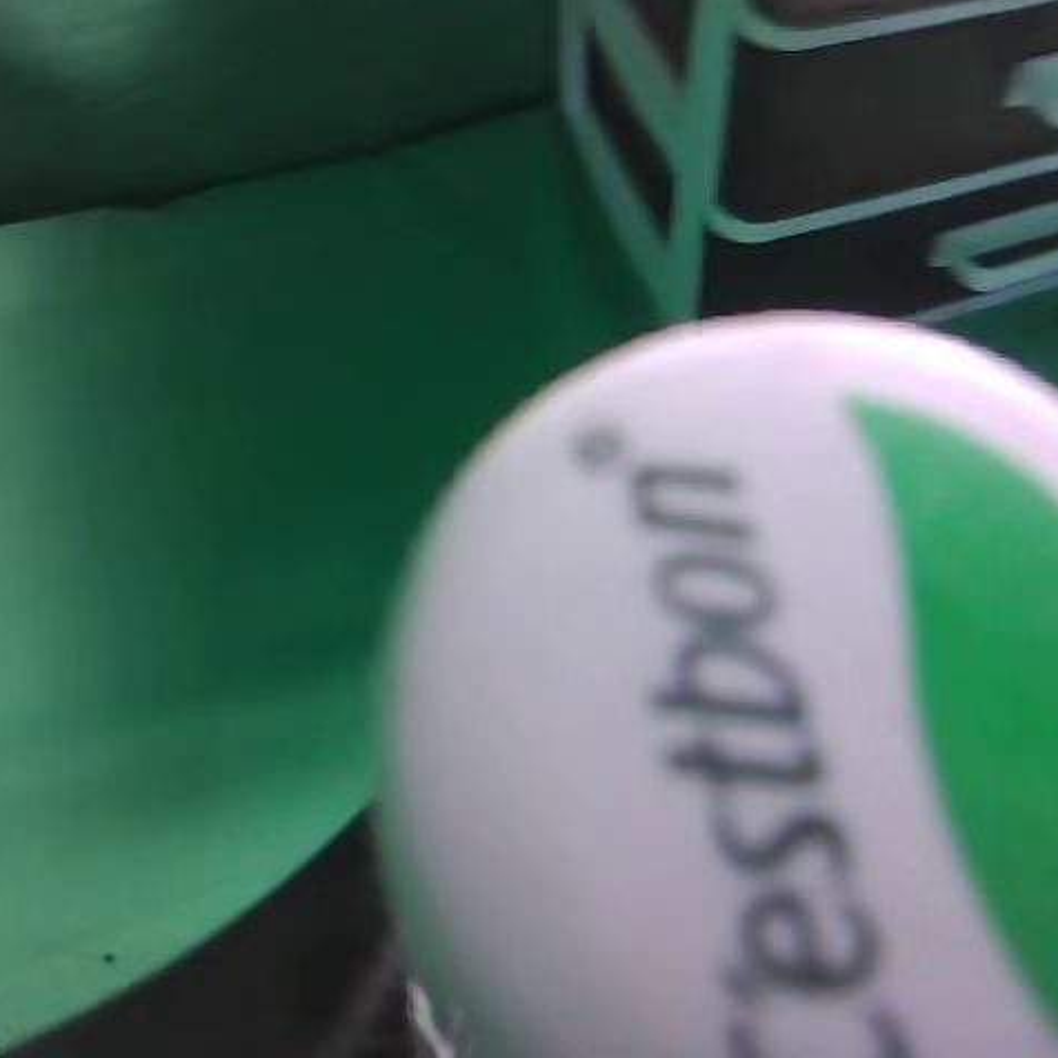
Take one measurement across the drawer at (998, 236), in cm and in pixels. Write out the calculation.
Actual size ≈ 5.1 cm
Opposite edges: (989, 190), (1011, 295)
Apparent size = √((1011 − 989)² + (295 − 190)²) = 107 px
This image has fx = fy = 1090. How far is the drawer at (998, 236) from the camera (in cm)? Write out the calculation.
Distance = focal length × actual size / apparent size = 1090 × 5.1 / 107 = 52.0 cm
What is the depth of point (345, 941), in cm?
7.6
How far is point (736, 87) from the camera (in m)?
0.418
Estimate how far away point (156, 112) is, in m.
0.570
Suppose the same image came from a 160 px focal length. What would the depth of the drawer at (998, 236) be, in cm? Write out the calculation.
Distance = focal length × actual size / apparent size = 160 × 5.1 / 107 = 7.6 cm
